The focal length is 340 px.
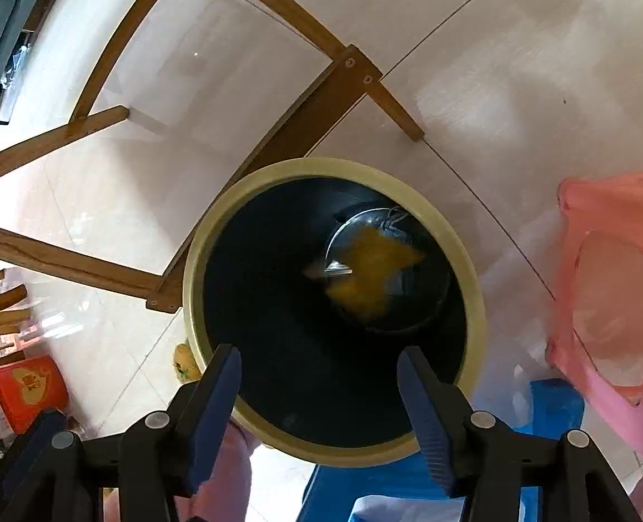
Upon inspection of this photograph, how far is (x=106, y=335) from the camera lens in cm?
85.8

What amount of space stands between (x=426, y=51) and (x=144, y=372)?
99.9cm

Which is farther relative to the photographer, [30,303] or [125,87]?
[30,303]

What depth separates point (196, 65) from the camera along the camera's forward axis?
2.149ft

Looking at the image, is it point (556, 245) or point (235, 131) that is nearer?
point (556, 245)

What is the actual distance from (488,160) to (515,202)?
0.075m

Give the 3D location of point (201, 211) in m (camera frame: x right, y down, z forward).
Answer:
(-0.258, -0.108, 0.694)

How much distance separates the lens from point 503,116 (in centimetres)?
43.5

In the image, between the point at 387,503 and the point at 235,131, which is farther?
the point at 235,131

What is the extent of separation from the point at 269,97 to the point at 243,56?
0.131 m

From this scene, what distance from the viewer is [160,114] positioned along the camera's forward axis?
70.9cm

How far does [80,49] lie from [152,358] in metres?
1.114

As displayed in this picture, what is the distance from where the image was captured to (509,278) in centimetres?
46.6

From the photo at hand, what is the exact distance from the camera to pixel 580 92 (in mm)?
369

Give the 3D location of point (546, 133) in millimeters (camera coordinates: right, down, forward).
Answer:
(346, -197, 410)

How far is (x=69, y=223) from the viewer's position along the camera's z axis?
3.025 ft

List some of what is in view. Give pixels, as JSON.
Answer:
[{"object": "wrapper", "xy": [371, 273]}]

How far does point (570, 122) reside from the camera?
0.388 metres
